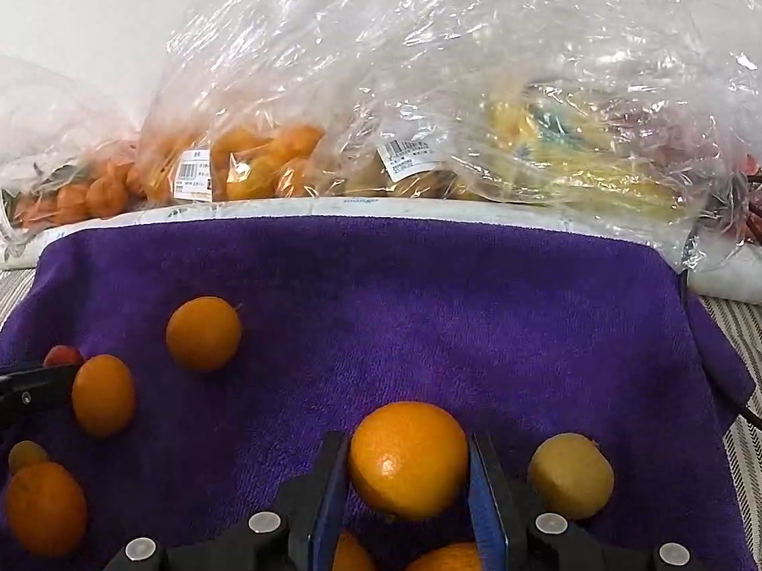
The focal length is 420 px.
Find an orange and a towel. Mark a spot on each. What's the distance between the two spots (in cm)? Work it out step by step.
Orange: pixel (409, 459), depth ≈ 10.2 cm
Towel: pixel (400, 312), depth ≈ 18.2 cm
Difference across the image ≈ 4.2 cm
Depth difference = 18.2 − 10.2 = 8.0 cm
Distance = √(difference across the image² + depth difference²) = √(4.2² + 8.0²) = 9.0 cm
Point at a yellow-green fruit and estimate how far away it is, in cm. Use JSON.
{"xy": [571, 475], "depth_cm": 11.1}
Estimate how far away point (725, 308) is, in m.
0.179
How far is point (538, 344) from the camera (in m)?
0.164
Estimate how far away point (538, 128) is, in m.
0.188
